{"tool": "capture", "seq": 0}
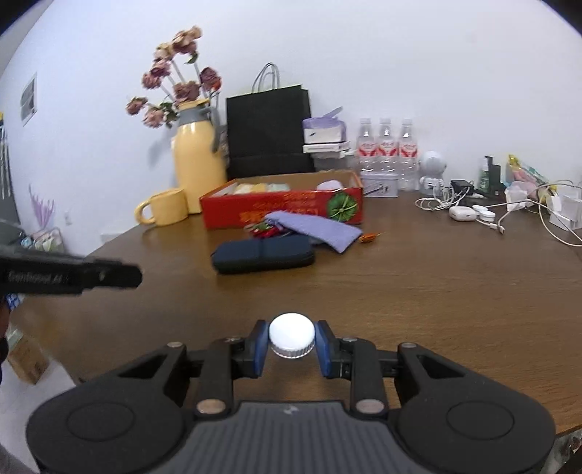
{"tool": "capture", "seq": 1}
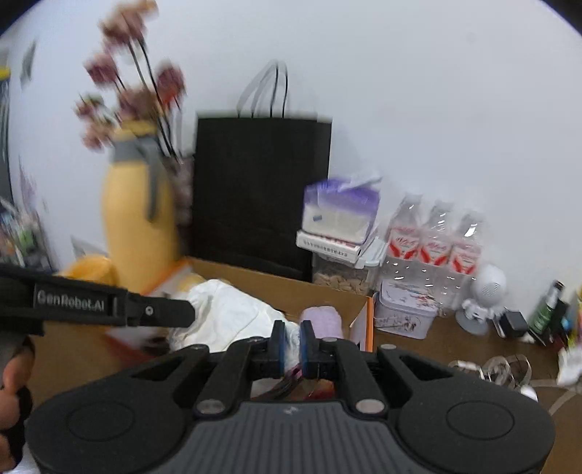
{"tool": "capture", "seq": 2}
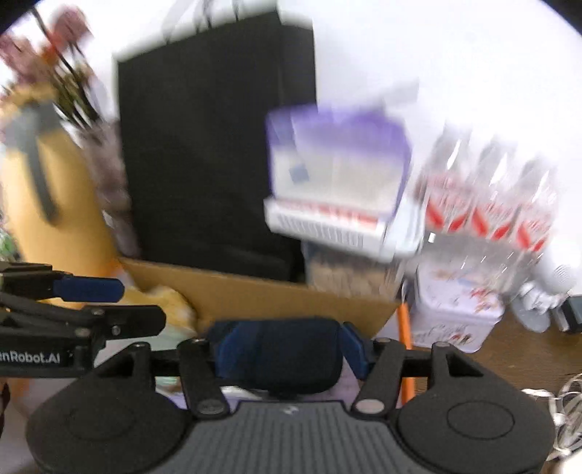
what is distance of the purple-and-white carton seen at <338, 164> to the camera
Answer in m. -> 0.181m
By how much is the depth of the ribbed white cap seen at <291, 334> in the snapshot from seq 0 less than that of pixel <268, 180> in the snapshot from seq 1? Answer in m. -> 0.297m
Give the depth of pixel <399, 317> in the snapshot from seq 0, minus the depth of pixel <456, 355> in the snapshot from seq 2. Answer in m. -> 0.177m
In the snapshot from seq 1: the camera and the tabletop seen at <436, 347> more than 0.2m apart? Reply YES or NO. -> YES
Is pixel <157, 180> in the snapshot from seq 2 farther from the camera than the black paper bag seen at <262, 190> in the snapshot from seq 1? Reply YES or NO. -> NO
